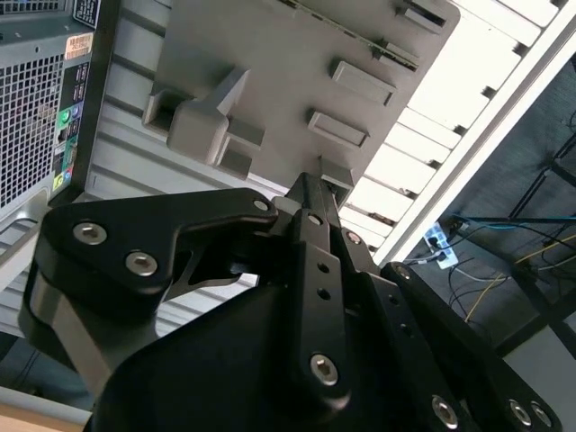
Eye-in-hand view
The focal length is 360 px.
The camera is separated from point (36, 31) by 9 inches.
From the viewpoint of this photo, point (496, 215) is 53 inches away.
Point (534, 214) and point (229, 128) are 54 inches apart.
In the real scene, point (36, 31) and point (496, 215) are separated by 58 inches, point to point.
